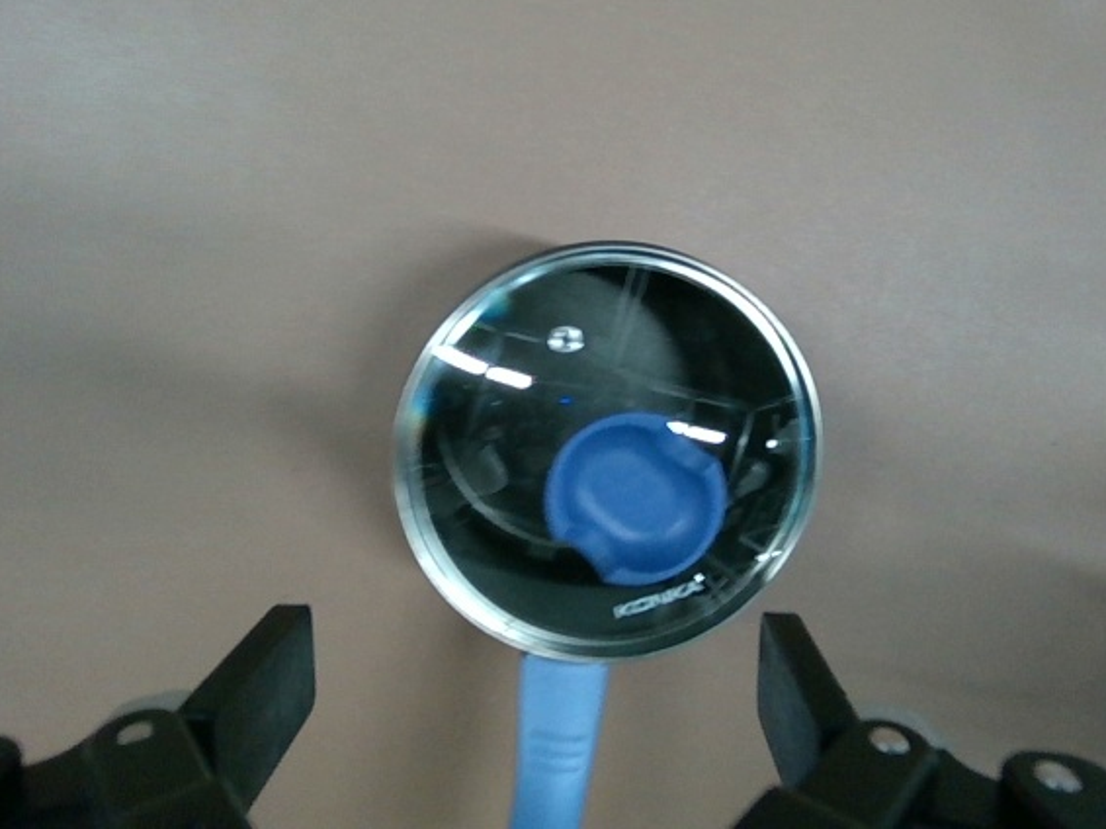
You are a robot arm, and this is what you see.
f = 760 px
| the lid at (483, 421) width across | 16.7cm |
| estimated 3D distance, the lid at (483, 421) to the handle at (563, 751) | 14.1cm |
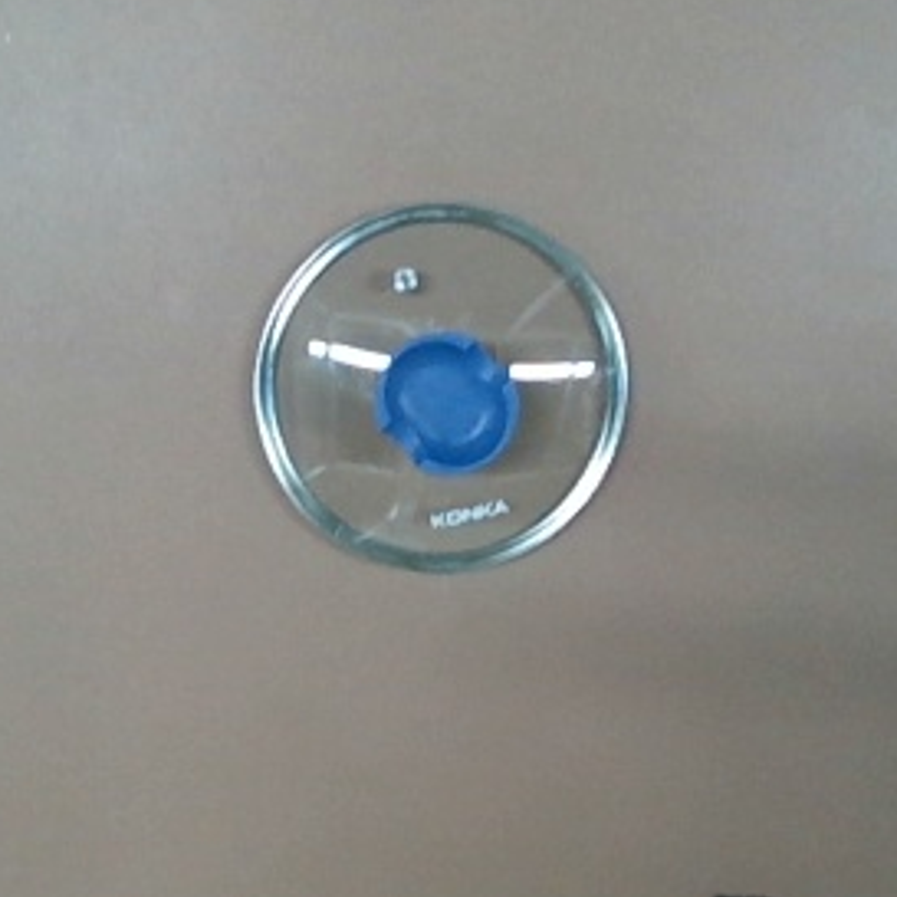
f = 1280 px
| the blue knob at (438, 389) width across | 6.2cm |
